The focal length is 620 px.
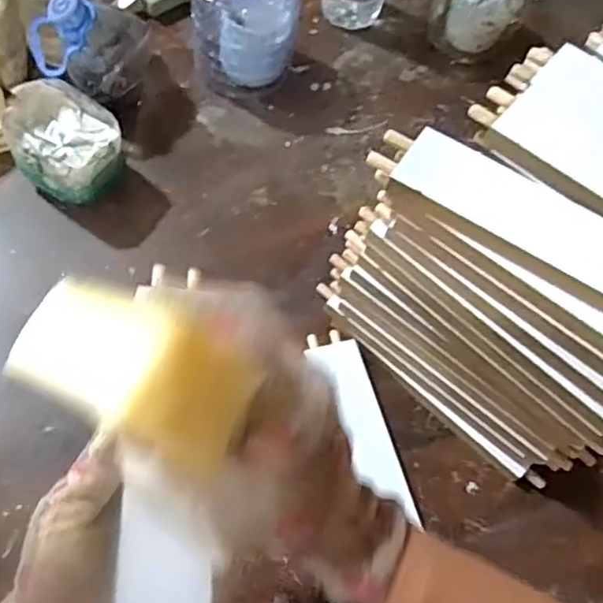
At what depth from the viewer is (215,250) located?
0.583 m

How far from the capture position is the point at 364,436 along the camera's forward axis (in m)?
0.514

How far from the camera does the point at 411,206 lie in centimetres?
40.3

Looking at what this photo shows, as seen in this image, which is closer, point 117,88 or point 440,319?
point 440,319

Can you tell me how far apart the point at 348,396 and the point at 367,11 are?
0.434 m

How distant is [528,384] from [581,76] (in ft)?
0.669

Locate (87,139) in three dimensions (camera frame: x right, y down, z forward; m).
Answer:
(-0.200, -0.149, 0.563)

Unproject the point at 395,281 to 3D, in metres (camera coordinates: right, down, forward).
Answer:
(0.065, -0.013, 0.468)

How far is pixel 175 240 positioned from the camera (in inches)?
22.92

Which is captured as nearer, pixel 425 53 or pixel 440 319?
pixel 440 319

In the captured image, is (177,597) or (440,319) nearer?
(177,597)

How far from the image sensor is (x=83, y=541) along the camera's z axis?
27.2 centimetres

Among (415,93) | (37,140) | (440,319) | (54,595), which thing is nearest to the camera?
(54,595)

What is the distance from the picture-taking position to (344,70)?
0.687 meters

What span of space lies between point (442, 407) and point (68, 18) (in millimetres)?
460

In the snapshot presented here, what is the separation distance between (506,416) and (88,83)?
0.470 m

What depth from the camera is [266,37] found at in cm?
61.9

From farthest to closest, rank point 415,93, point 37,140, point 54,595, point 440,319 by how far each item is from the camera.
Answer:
point 415,93 → point 37,140 → point 440,319 → point 54,595

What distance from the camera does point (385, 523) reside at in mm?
278

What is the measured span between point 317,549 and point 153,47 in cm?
58.3

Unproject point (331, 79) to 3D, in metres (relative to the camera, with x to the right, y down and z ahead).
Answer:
(0.027, -0.230, 0.679)

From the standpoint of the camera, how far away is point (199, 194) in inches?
23.87

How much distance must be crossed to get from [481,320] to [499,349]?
0.023 metres
